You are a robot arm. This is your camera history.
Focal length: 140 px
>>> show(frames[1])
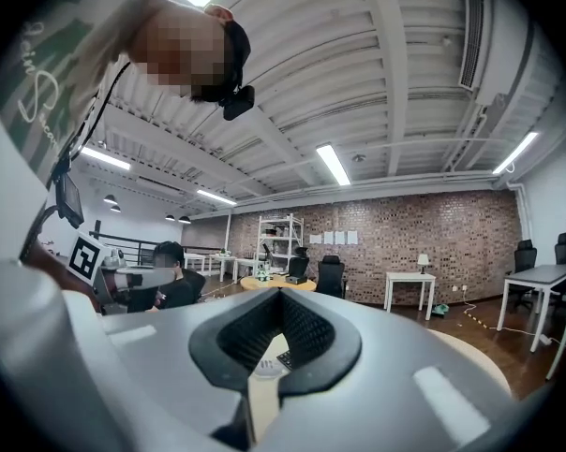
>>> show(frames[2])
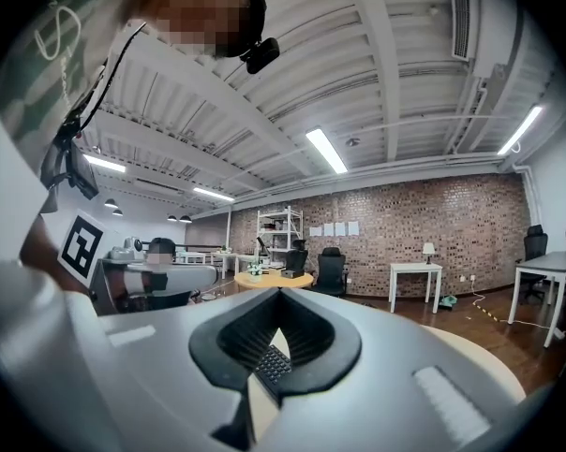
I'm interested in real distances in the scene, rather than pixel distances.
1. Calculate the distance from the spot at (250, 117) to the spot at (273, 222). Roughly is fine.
About 2.9 m.
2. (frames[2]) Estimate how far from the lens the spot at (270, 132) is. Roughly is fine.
About 1.8 m.
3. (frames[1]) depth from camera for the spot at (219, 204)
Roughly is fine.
About 5.1 m.
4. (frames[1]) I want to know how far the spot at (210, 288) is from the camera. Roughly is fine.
About 3.2 m.
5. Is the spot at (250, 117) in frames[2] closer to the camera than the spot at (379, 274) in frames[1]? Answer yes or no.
Yes.
